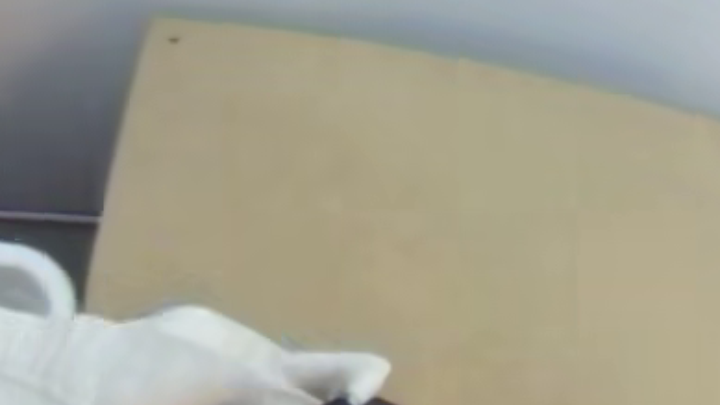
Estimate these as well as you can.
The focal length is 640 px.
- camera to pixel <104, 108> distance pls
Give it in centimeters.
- 65.4 centimeters
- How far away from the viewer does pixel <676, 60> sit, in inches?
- 24.3 inches
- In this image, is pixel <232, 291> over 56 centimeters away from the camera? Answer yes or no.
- no
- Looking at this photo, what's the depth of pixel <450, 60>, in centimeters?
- 57.5 centimeters
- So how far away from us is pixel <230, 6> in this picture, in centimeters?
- 54.9 centimeters
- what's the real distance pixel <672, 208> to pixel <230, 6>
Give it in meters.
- 0.443 meters
